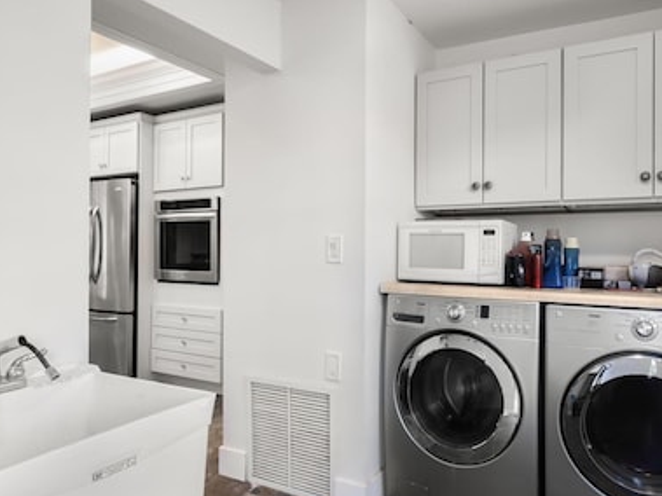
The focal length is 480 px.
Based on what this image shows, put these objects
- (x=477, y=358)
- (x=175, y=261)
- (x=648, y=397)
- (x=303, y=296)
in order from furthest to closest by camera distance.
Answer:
1. (x=175, y=261)
2. (x=303, y=296)
3. (x=477, y=358)
4. (x=648, y=397)

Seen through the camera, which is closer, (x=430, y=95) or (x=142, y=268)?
(x=430, y=95)

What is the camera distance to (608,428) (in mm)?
1643

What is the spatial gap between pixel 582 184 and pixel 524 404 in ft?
3.41

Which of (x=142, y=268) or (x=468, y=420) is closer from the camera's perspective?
(x=468, y=420)

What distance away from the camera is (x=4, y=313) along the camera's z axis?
1.39 m

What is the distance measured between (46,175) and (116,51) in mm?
2540

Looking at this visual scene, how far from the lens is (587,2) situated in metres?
2.18

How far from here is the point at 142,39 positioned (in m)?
2.19

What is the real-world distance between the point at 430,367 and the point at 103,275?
290 centimetres

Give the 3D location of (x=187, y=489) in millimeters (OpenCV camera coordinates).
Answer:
(-345, 598, 1233)

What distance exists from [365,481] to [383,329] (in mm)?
655

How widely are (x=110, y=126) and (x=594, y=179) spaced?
3563 mm

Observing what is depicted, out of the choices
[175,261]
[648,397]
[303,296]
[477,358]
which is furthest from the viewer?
[175,261]

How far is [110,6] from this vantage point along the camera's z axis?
190 centimetres

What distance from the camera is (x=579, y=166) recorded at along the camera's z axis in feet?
6.87

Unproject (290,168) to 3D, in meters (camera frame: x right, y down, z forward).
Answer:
(-0.18, -0.38, 2.29)

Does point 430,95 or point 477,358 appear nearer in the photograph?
point 477,358

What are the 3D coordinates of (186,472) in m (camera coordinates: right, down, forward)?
(-0.35, 0.55, 1.22)

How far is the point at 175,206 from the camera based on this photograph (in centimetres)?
378

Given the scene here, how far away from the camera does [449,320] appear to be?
1.94 metres

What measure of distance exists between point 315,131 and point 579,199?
1265mm

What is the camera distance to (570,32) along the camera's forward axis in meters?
2.41
